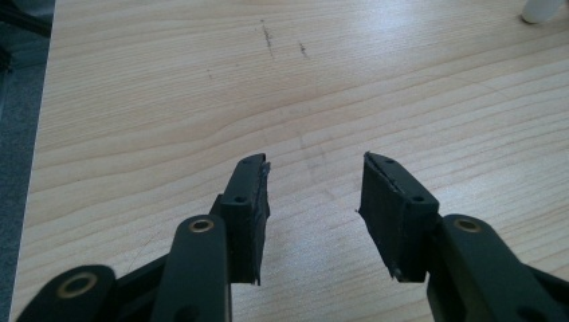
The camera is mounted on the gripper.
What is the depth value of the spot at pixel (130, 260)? 14 centimeters.
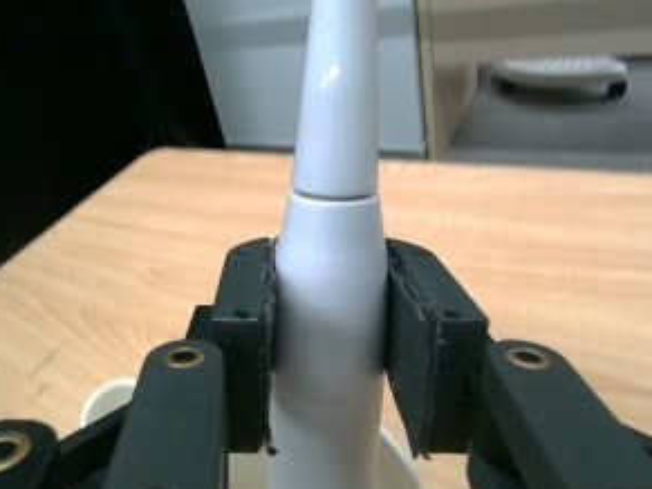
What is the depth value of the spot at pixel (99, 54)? 106 centimeters.
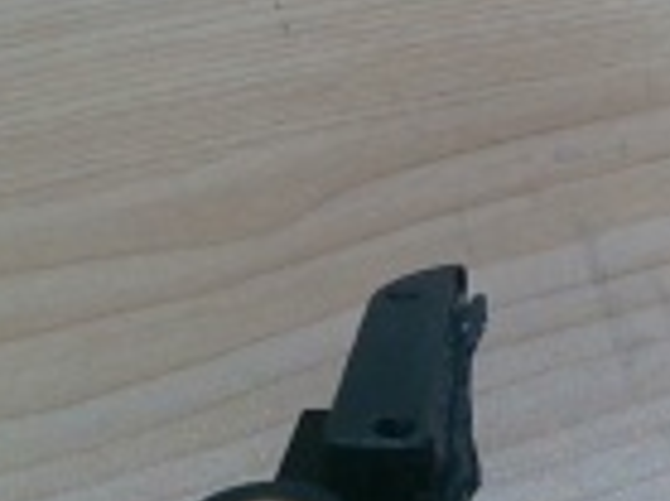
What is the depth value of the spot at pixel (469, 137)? 18 centimeters.
